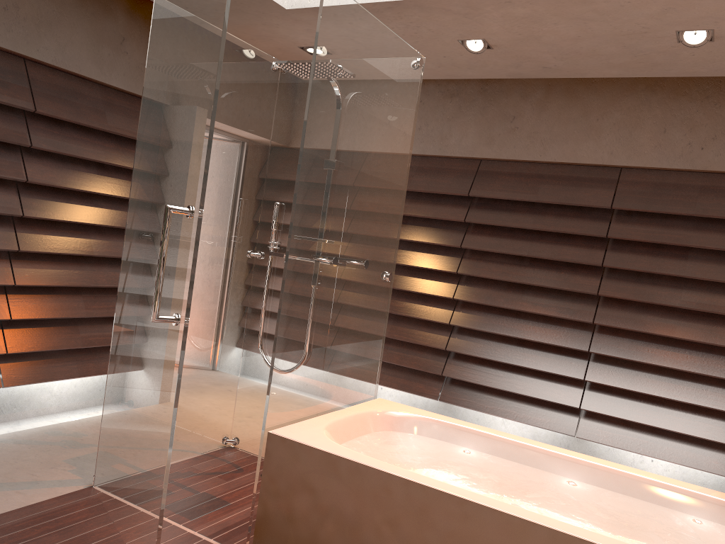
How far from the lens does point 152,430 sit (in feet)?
7.35

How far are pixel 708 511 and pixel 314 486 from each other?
4.82 ft

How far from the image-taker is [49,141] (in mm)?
3500

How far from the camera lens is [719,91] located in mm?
3850

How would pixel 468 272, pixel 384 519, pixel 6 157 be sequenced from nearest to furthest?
1. pixel 384 519
2. pixel 6 157
3. pixel 468 272

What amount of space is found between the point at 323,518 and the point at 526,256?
2728 millimetres

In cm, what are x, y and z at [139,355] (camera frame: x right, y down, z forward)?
(-87, 32, 245)

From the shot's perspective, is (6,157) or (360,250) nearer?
(360,250)

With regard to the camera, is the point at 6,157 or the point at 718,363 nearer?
the point at 6,157

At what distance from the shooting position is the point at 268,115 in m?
3.49

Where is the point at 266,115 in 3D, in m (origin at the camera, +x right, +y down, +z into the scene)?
(-0.53, -0.87, 3.47)

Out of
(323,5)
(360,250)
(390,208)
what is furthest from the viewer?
(390,208)

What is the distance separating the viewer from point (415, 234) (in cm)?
477

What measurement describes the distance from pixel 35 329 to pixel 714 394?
4.03 m

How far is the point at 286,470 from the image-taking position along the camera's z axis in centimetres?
232

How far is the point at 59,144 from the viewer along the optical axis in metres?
3.55

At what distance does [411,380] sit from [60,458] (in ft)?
8.22

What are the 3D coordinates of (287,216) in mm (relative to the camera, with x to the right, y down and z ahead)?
(-410, -305, 3450)

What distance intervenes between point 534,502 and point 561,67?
2707 millimetres

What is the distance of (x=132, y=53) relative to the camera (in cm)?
394

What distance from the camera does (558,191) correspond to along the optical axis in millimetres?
4272

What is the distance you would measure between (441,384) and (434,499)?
2.66 meters

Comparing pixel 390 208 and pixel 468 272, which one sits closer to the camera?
pixel 390 208
